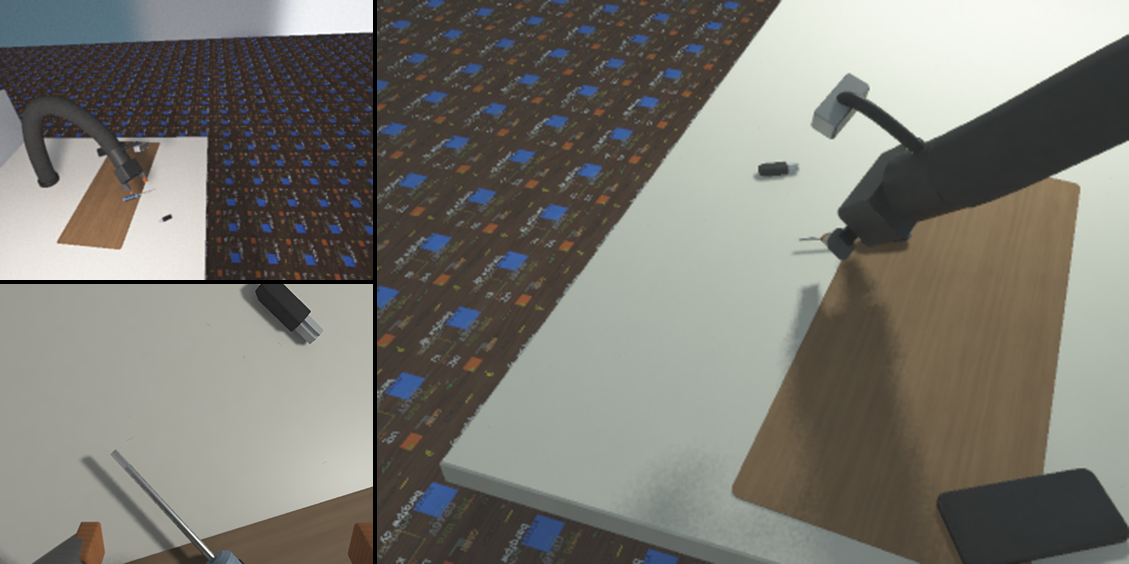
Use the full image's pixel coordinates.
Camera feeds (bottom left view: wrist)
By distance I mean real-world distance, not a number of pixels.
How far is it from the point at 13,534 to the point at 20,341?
0.099m

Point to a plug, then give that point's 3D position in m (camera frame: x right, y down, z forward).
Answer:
[288, 308], at (0.068, -0.076, 0.249)

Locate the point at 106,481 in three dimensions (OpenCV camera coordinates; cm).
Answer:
(-4.2, 2.9, 19.3)

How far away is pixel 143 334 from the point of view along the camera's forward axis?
0.734ft

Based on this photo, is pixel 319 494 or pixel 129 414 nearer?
pixel 129 414

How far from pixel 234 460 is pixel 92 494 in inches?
3.26

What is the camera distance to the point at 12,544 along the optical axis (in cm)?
17.2

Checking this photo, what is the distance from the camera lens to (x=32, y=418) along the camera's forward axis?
0.190m

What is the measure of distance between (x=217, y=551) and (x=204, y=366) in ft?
0.356

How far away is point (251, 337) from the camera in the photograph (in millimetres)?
248

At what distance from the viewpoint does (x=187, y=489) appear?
0.671 feet

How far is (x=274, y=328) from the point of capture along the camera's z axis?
10.08 inches

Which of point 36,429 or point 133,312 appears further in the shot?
point 133,312

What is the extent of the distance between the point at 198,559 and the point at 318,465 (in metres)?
0.097

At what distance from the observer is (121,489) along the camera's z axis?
0.194 m

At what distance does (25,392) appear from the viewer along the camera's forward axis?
0.193 meters

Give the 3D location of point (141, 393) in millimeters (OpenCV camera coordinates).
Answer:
(-26, -17, 213)

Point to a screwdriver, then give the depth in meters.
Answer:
[218,563], 0.180 meters
